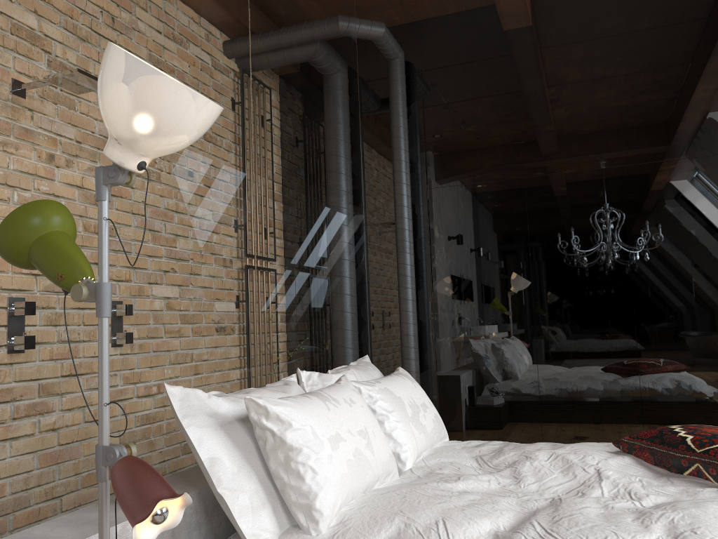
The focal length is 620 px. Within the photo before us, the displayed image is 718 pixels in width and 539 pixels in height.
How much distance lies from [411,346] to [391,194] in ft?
4.02

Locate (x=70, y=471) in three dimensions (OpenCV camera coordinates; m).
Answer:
(-0.78, 0.54, 1.67)

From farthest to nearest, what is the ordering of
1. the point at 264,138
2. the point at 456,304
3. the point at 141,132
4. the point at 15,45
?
1. the point at 456,304
2. the point at 264,138
3. the point at 15,45
4. the point at 141,132

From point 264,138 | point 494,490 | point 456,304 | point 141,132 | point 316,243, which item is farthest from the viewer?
point 456,304

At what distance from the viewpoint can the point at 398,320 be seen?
4833 mm

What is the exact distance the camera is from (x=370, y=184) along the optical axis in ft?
16.4

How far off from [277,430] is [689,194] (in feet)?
11.8

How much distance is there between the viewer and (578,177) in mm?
4441

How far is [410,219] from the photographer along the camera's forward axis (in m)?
4.64

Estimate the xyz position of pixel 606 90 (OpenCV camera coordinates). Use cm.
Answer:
(176, -127, 442)

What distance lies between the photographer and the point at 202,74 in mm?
2398

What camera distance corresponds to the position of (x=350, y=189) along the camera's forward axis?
3.84 m

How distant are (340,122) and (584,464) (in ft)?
7.72

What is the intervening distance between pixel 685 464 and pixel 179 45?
236cm

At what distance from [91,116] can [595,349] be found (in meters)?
3.62

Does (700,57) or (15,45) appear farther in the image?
(700,57)

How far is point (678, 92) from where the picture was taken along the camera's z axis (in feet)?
14.0

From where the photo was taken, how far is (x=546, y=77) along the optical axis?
4.57 meters

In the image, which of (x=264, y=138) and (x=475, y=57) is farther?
(x=475, y=57)

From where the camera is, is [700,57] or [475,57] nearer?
[700,57]

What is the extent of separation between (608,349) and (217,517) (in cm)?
321

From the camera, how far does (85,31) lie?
1.84 meters

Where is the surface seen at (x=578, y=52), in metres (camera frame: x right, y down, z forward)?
(1.59, -1.57, 4.50)
